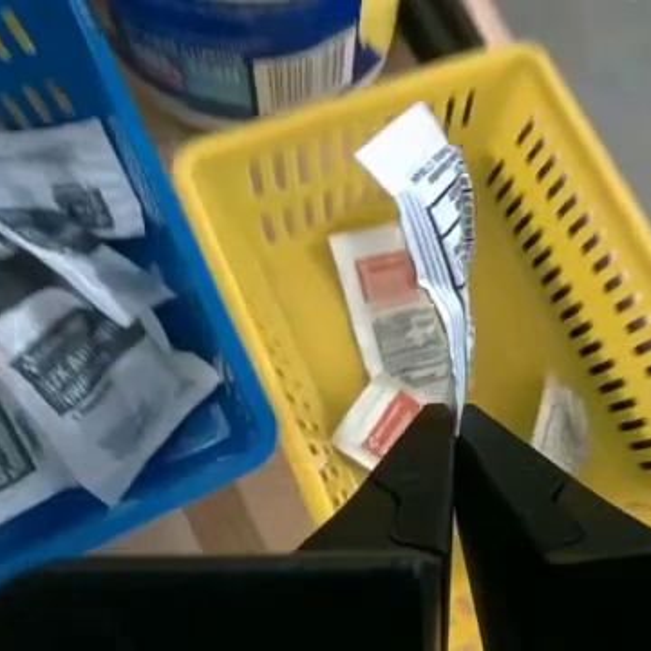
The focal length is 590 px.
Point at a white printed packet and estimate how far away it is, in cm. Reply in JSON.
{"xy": [396, 326], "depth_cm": 19.7}
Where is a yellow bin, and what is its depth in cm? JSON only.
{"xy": [584, 310], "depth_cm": 19.0}
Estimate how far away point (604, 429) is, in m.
0.196
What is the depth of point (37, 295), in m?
0.147
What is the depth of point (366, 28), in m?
0.186
